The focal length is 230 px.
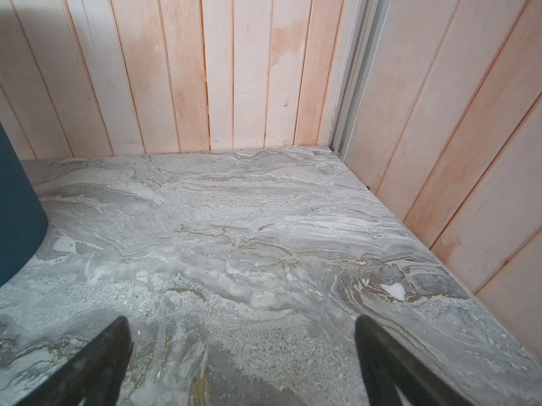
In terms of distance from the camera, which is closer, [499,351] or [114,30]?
[499,351]

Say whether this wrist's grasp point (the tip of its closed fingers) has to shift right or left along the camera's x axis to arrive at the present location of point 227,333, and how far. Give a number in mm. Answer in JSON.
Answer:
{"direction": "left", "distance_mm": 24}

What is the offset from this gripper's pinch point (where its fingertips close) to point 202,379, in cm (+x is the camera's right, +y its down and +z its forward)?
(-3.7, 7.2, 6.9)

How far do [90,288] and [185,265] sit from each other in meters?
0.091

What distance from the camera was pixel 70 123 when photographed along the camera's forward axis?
0.382 metres

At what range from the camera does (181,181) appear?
35.0 cm

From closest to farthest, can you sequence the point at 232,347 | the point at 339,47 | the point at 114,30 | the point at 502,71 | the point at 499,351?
the point at 232,347 < the point at 499,351 < the point at 502,71 < the point at 114,30 < the point at 339,47

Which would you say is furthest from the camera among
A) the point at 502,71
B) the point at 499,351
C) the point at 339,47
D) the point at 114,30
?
the point at 339,47

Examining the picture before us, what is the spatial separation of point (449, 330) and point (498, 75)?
250mm

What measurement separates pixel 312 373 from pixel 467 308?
162mm

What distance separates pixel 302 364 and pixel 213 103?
1.367 feet

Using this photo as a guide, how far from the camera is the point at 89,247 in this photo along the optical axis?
23.5 cm

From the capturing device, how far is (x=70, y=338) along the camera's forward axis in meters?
0.168

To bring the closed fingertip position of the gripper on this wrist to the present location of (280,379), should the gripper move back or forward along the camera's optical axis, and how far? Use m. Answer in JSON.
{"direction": "forward", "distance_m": 0.077}

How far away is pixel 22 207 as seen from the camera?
0.208 metres

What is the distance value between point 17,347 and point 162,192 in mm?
212

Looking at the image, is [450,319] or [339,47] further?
[339,47]

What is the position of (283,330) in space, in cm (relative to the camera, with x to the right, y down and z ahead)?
(0.9, 10.1, 19.7)

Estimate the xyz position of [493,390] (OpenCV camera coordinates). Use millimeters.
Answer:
(157, 125, 188)

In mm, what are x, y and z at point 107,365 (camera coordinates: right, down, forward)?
(-52, 49, 67)

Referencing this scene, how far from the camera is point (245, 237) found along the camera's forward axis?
10.75 inches

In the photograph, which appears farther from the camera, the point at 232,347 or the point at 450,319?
the point at 450,319

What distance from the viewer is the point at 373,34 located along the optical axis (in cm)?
40.9

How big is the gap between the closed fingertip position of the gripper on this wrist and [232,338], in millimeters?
110

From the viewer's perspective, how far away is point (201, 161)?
40.2cm

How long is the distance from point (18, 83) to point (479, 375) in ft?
2.215

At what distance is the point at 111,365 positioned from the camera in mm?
69
